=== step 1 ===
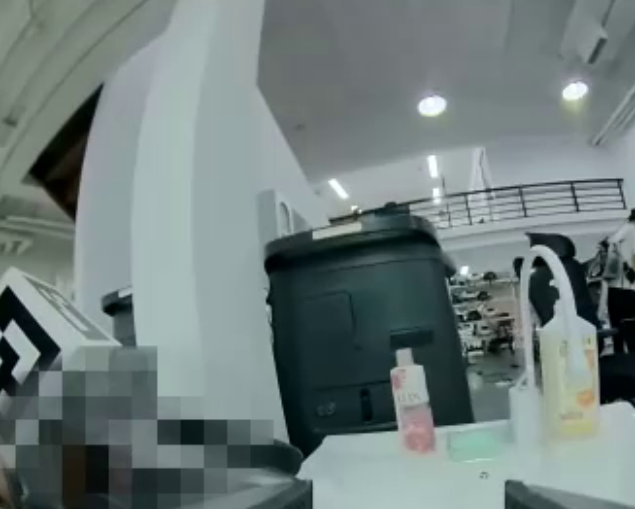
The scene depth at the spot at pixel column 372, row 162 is 647 cm.
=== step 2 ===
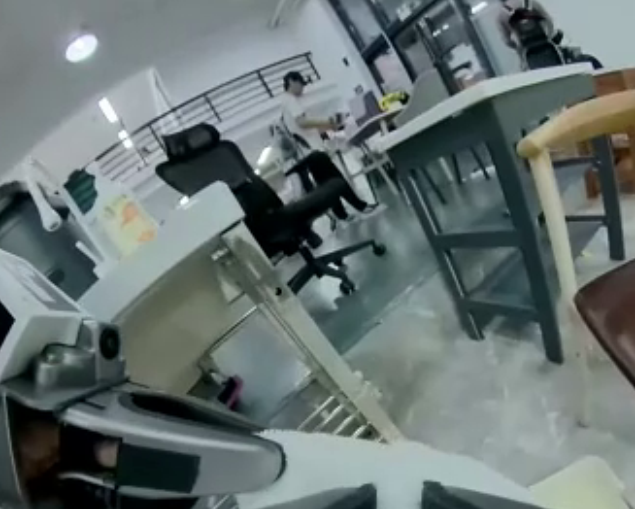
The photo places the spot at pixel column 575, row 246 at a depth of 82 cm.
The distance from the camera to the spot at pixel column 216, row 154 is 166 cm.
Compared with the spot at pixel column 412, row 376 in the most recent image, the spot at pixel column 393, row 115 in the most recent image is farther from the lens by 130 cm.
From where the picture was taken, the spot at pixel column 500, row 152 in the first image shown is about 550 cm away.
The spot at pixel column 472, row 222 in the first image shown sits 550 cm from the camera.
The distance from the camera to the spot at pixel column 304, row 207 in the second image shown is 131 cm.
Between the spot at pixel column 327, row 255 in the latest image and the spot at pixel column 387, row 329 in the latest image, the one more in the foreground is the spot at pixel column 387, row 329 in the latest image.
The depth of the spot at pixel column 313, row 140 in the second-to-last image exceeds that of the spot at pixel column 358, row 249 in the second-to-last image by 536 cm.
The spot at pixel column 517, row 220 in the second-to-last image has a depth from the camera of 506 cm.
